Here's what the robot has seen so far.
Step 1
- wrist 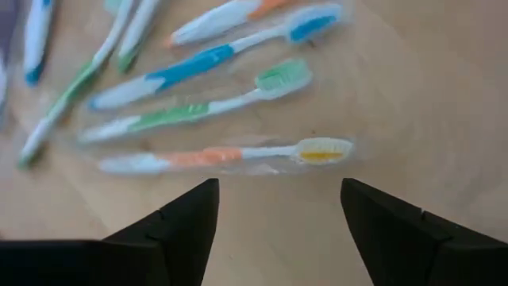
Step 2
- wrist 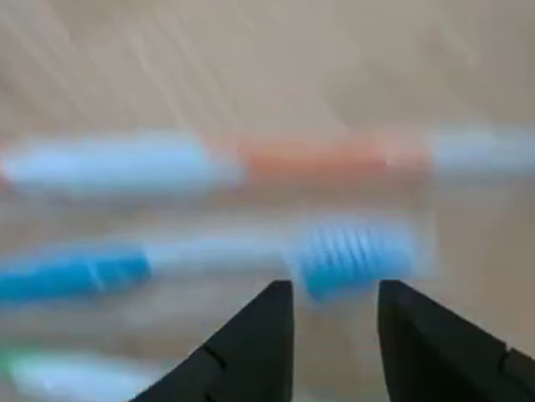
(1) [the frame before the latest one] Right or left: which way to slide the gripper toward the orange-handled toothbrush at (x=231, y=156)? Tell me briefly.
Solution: Relative to my fingers, the orange-handled toothbrush at (x=231, y=156) is on my left.
